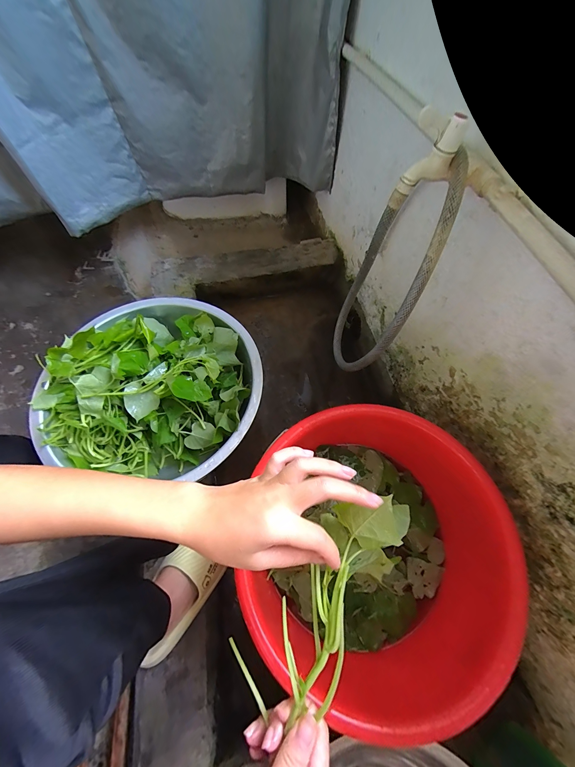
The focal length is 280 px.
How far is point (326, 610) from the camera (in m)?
0.197
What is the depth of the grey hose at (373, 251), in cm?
45.2
